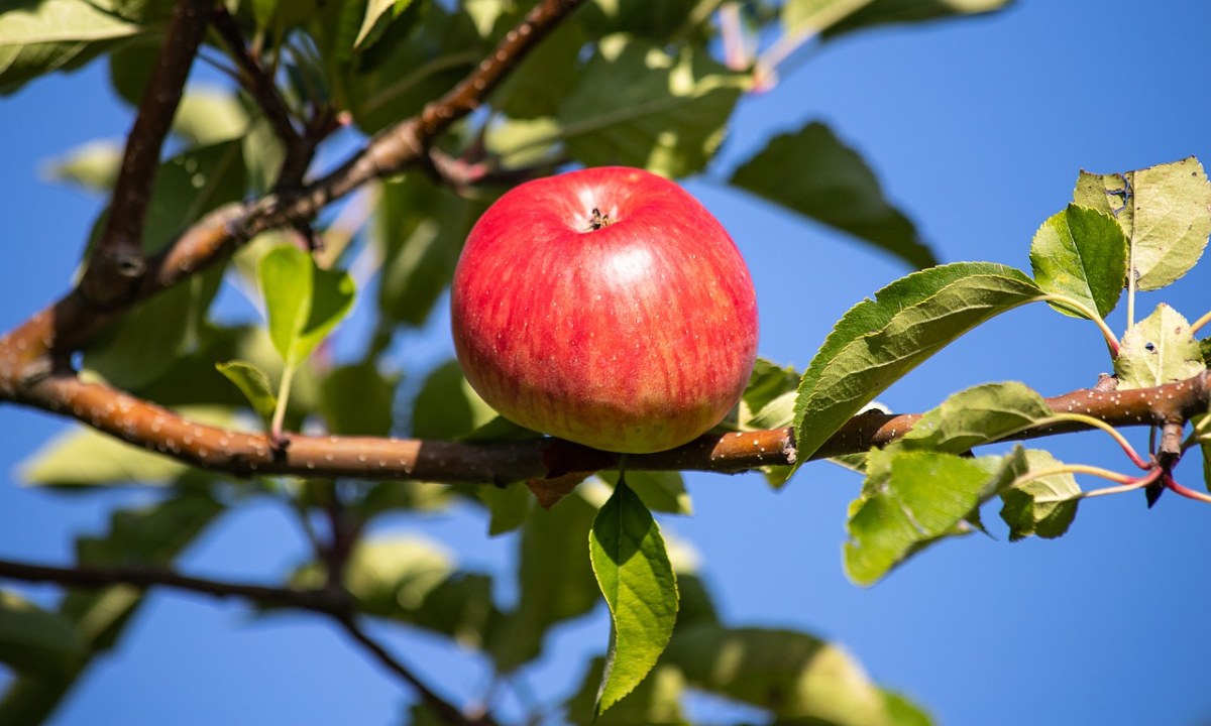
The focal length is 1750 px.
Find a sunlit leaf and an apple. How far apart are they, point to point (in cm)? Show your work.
Sunlit leaf: pixel (898, 338), depth ≈ 41.5 cm
Apple: pixel (606, 310), depth ≈ 44.2 cm
Difference across the image ≈ 7.0 cm
Depth difference = 44.2 - 41.5 = 2.7 cm
Distance = √(difference across the image² + depth difference²) = √(7.0² + 2.7²) = 7.5 cm
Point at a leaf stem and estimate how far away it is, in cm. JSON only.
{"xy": [1090, 316], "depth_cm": 44.2}
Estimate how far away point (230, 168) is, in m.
0.631
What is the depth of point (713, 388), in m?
0.450
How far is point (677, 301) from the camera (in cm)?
44.6
